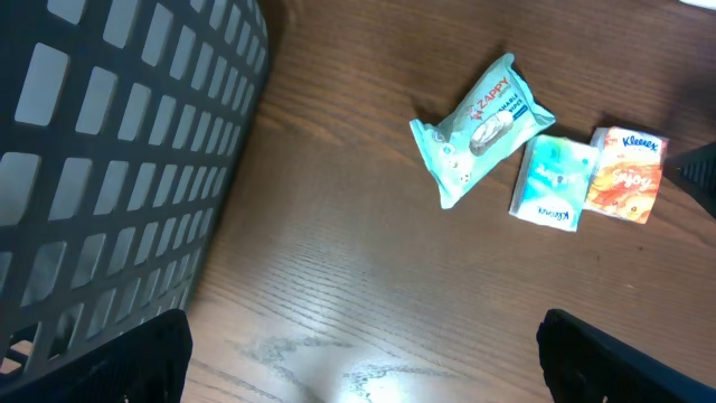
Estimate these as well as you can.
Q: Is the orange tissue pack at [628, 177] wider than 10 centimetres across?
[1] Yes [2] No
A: [2]
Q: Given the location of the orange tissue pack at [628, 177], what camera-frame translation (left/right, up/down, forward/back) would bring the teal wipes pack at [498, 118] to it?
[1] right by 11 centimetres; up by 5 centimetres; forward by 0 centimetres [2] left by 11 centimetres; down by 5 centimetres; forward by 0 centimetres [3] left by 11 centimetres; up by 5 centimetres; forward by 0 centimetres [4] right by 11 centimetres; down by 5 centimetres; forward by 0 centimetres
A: [4]
